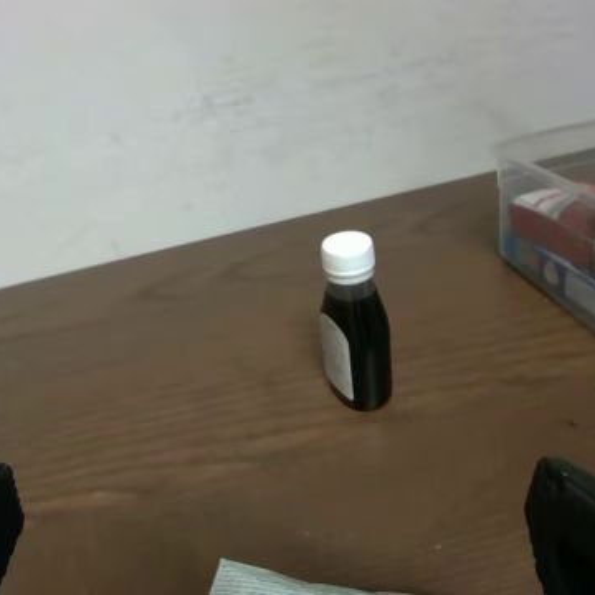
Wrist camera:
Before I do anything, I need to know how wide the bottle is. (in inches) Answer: 1.6in
